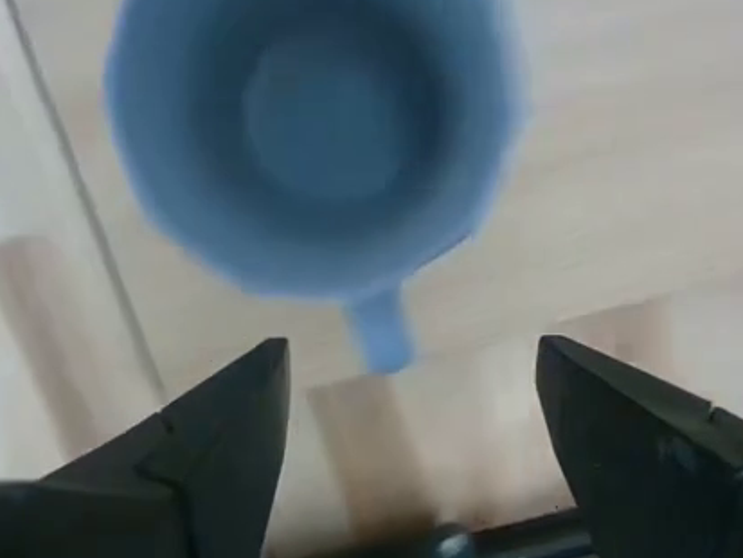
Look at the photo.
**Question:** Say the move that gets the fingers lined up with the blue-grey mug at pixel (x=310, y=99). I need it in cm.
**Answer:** left 2.8 cm / up 3.5 cm

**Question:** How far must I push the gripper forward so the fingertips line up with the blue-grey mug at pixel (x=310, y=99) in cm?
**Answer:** approximately 12.5 cm

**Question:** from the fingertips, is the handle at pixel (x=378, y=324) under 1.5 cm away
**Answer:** nope

